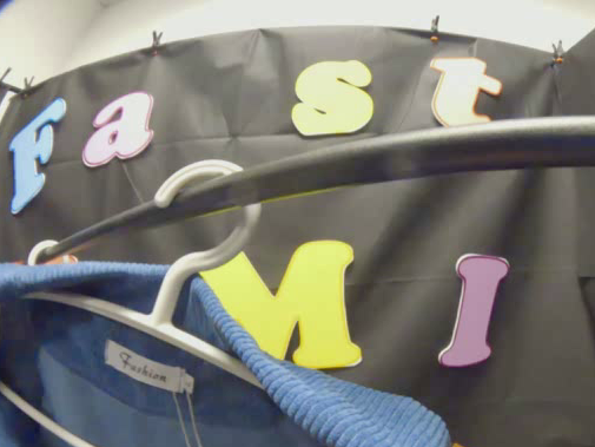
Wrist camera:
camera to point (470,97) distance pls 0.83 m
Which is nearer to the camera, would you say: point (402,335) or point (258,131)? point (402,335)
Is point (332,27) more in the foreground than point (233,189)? no
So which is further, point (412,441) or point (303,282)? point (303,282)
